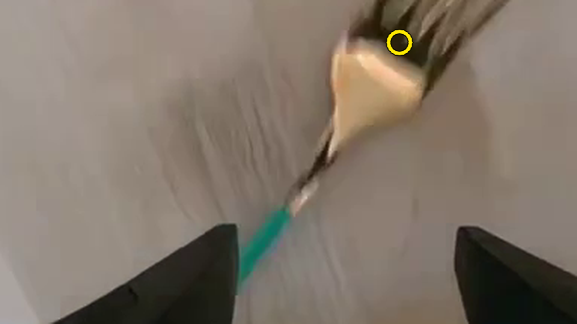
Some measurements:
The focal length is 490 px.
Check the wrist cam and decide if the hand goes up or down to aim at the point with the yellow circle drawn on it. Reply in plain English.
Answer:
Head up to aim at the point with the yellow circle drawn on it.
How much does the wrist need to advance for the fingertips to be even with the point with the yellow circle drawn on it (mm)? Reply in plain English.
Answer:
Roughly 32 mm.
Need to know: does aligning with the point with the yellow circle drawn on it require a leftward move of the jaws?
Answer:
No.
